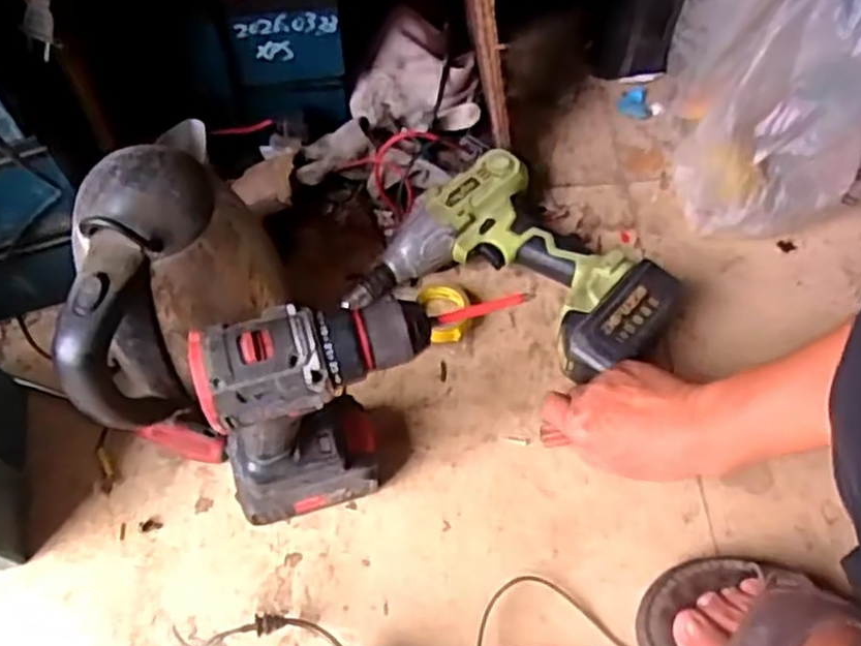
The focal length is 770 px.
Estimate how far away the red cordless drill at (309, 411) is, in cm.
54.5
